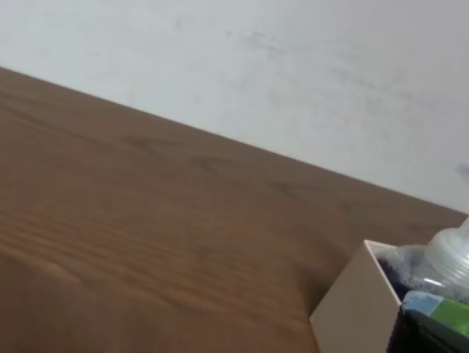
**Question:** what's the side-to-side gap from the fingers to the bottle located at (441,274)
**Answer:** Right by 16.8 centimetres.

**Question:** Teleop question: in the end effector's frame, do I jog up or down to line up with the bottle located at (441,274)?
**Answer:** Down.

